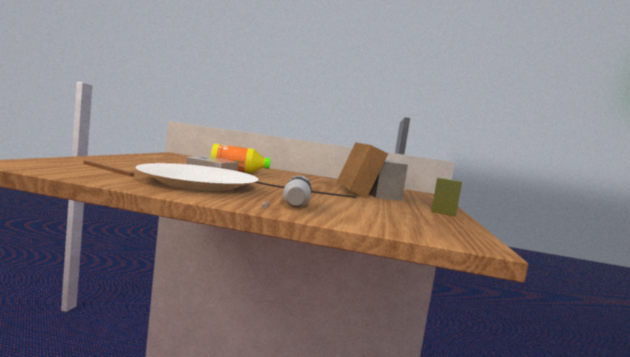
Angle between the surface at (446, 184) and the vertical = 0 deg
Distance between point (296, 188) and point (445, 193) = 361mm
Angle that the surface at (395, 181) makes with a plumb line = 0 deg
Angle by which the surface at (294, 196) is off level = 90 deg
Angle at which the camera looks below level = 6 deg
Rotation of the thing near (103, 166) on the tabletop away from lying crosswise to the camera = 30 deg
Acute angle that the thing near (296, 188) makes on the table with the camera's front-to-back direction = 0 deg
